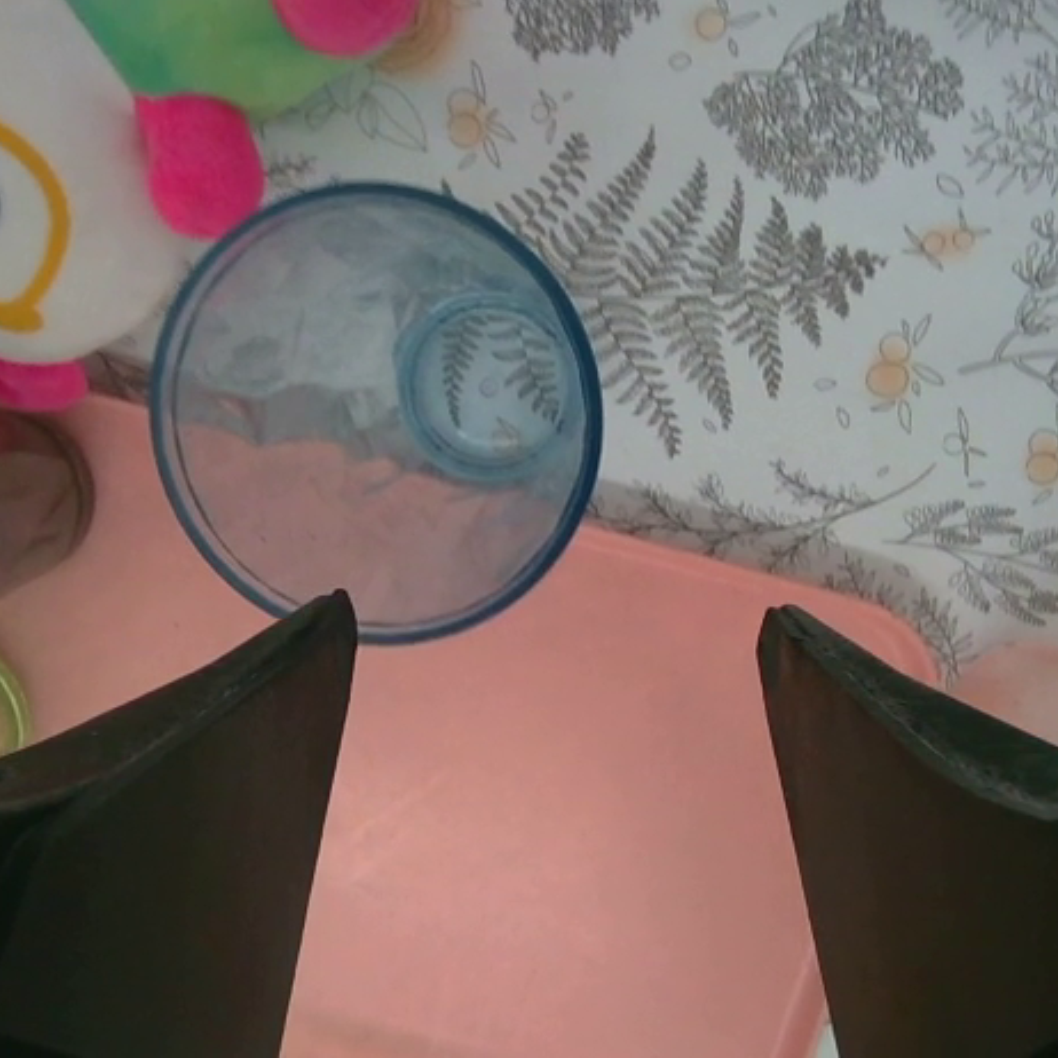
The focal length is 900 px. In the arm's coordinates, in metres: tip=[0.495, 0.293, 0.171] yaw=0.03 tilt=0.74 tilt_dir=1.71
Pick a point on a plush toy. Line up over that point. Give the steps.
Plush toy: pixel (223, 44)
Where the gripper would land: (606, 499)
Gap right in the image ≈ -0.098 m
Gap up in the image ≈ 0.126 m
Image right, in the arm's axes = (cos(yaw), sin(yaw)) = (cos(0.03), sin(0.03)) = (1.000, 0.030)
Image up, in the arm's axes = (-sin(yaw), cos(yaw)) = (-0.030, 1.000)
Move = gap right × image right + gap up × image up = -0.098 × (1.000, 0.030) + 0.126 × (-0.030, 1.000) = (-0.102, 0.123) m
Target = tip + move = (0.495, 0.293) + (-0.102, 0.123) = (0.393, 0.416) m
Distance to move = √((-0.102)² + 0.123²) = 0.160 m
Lined up already (within 0.02 m)? 0.160 ≥ 0.02, so no
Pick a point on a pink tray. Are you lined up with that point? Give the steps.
Pink tray: pixel (557, 875)
Where the gripper would land: (606, 499)
Gap right in the image ≈ -0.017 m
Gap up in the image ≈ -0.137 m
Image right, in the arm's axes = (cos(yaw), sin(yaw)) = (cos(0.03), sin(0.03)) = (1.000, 0.030)
Image up, in the arm's axes = (-sin(yaw), cos(yaw)) = (-0.030, 1.000)
Move = gap right × image right + gap up × image up = -0.017 × (1.000, 0.030) + (-0.137) × (-0.030, 1.000) = (-0.013, -0.138) m
Target = tip + move = (0.495, 0.293) + (-0.013, -0.138) = (0.482, 0.155) m
Distance to move = √((-0.013)² + (-0.138)²) = 0.139 m
Lined up (within 0.02 m)? 0.139 ≥ 0.02, so no
